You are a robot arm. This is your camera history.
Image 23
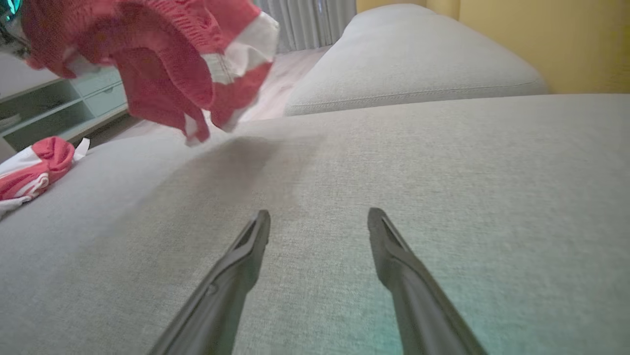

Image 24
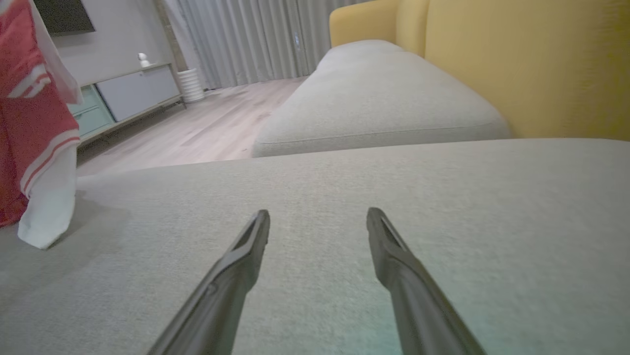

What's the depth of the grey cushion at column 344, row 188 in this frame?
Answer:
Around 9.6 inches.
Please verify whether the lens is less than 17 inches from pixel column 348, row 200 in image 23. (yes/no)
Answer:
yes
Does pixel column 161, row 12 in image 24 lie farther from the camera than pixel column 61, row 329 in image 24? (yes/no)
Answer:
yes
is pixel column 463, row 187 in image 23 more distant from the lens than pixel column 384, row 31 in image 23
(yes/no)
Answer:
no
